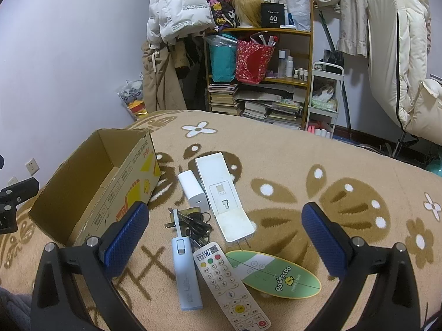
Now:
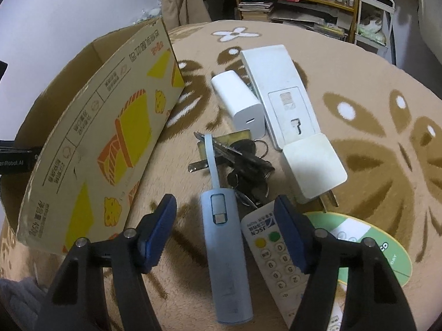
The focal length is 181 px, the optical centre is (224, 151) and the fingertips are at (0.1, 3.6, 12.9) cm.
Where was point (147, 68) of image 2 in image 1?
[141, 166]
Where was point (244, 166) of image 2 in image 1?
[194, 226]
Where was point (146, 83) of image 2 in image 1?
[140, 175]
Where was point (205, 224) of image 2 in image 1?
[173, 254]
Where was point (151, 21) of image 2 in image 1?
[142, 131]
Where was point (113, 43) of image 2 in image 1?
[114, 138]
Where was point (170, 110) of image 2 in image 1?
[152, 191]
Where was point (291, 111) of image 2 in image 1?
[222, 195]
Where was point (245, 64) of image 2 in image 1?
[197, 167]
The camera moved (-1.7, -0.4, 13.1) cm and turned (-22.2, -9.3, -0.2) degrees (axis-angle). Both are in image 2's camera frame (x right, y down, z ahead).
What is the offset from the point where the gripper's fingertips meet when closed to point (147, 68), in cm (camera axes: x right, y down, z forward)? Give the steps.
In image 1: (141, 166)
Lens distortion: too large to triangulate
Depth by eye ≈ 14.9 cm
Right of the camera ≈ -7.4 cm
Down from the camera ≈ -7.9 cm
From the fingertips = (right, down, depth) - fingertips = (-7.4, -7.9, 14.9) - (0.1, 3.6, 12.9) = (-7.5, -11.5, 2.0) cm
Between the fingers? no
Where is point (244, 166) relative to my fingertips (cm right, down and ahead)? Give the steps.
In image 1: (194, 226)
Lens distortion: too large to triangulate
Depth by eye ≈ 13.8 cm
Right of the camera = (x - centre x) * depth / focal length = (244 - 224) * 13.8 / 181 = 1.5 cm
Down from the camera = (y - centre y) * depth / focal length = (166 - 151) * 13.8 / 181 = 1.1 cm
From the fingertips = (right, down, depth) - fingertips = (1.5, 1.1, 13.8) - (0.1, 3.6, 12.9) = (1.4, -2.5, 0.9) cm
Between the fingers? no
